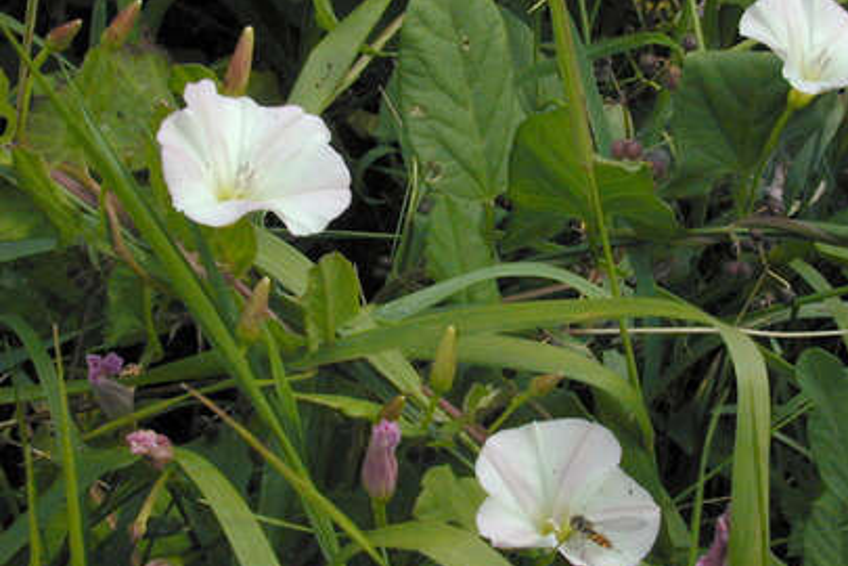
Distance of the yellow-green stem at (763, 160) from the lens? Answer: roughly 265 millimeters
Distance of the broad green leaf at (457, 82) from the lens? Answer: roughly 260 millimeters
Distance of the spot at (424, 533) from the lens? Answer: roughly 215 millimeters
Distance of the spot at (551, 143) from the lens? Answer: roughly 244 millimeters
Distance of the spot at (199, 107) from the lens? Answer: roughly 224 millimeters
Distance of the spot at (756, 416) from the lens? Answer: roughly 221 millimeters
